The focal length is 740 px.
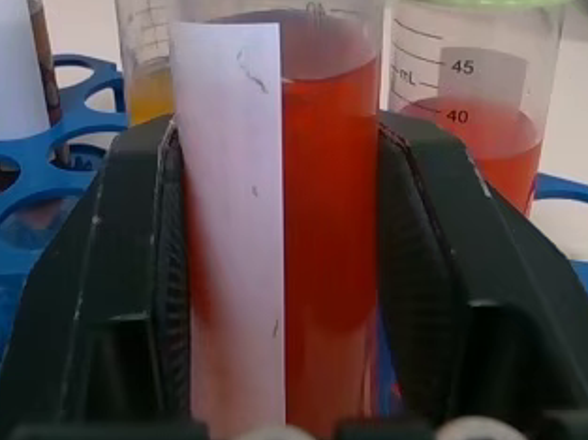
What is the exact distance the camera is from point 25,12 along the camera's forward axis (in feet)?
0.660

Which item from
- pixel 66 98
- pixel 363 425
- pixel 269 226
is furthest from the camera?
pixel 66 98

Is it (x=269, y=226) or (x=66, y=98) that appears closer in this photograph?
(x=269, y=226)

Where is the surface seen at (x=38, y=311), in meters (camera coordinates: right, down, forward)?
(-0.023, 0.008, 0.067)

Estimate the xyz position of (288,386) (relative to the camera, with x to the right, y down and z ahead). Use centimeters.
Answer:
(-0.1, 2.1, 9.7)

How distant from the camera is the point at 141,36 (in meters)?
0.151

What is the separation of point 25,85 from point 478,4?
149 mm

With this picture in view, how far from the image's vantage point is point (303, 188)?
8.6 centimetres

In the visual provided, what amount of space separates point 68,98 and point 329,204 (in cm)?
17.3

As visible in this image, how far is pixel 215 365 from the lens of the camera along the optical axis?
9.7 cm

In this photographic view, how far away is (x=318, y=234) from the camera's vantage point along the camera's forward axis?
0.089 m

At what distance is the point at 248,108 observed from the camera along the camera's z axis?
82 mm

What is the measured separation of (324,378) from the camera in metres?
0.098

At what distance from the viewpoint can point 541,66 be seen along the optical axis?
0.409 ft

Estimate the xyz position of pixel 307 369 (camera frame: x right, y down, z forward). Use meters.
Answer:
(0.001, 0.018, 0.097)

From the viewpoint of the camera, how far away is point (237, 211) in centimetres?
8.7

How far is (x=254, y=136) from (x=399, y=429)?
0.117ft

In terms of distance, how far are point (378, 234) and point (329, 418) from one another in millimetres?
26

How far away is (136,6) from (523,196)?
0.082 metres

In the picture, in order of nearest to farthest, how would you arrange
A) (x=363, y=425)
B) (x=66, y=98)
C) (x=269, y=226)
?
1. (x=363, y=425)
2. (x=269, y=226)
3. (x=66, y=98)

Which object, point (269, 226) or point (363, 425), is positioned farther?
point (269, 226)
